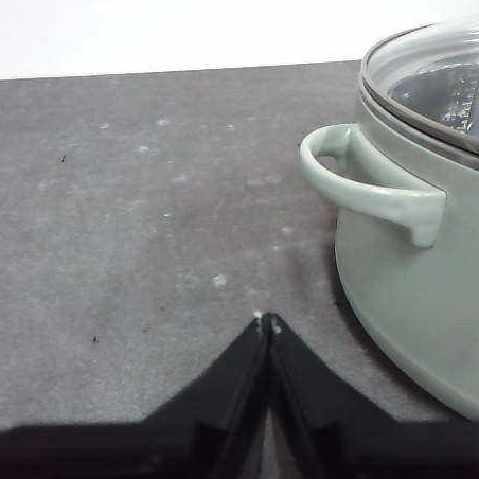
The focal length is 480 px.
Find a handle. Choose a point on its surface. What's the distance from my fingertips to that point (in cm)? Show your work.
Where the fingertips would meet: at (267, 329), depth ≈ 13.3 cm
Handle: at (413, 206), depth ≈ 17.9 cm
Ahead = object depth - fingertip depth = 17.9 - 13.3 = 4.6 cm
Right of the fingertips ≈ 5.4 cm
Down from the fingertips ≈ -3.7 cm
Straight-line distance = sqrt(ahead^2 + right^2 + down^2) = sqrt(4.6^2 + 5.4^2 + (-3.7)^2) = 8.0 cm
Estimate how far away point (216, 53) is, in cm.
70.7
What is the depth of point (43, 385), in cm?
25.5
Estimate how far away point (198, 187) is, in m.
0.43
